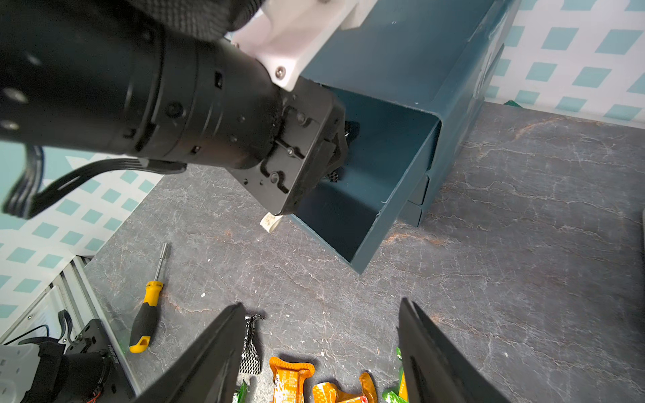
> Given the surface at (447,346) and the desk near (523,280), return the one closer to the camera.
It's the surface at (447,346).
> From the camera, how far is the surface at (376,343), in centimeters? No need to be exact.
It's about 30 centimeters away.
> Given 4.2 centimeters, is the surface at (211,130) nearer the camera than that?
no
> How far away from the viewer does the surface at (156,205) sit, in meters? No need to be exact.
Maybe 0.57 meters.
